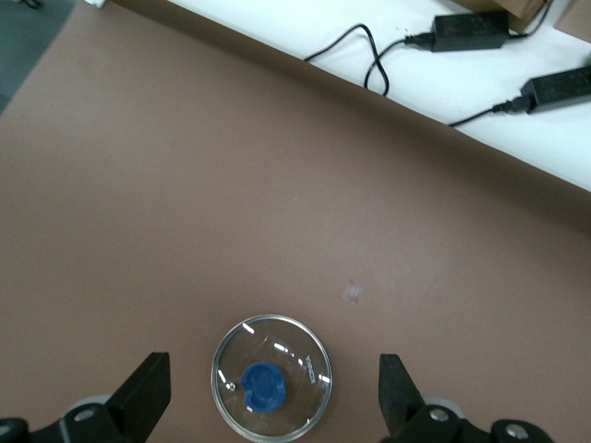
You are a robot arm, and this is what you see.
The spot at pixel (336,62) is at a depth of 0.587 meters.
Looking at the spot at pixel (406,406) and the lid at (271,388), the camera sits closer to the spot at pixel (406,406).
Of the spot at pixel (283,378) and the spot at pixel (388,68), the lower depth value goes to the spot at pixel (283,378).
The depth at the spot at pixel (32,279) is 0.579 meters.
The distance of the lid at (271,388) from the spot at pixel (32,279) is about 0.435 meters.
The camera sees the spot at pixel (224,262) at a depth of 0.544 meters.
The distance of the spot at pixel (224,262) from the spot at pixel (388,68) is about 0.402 meters.
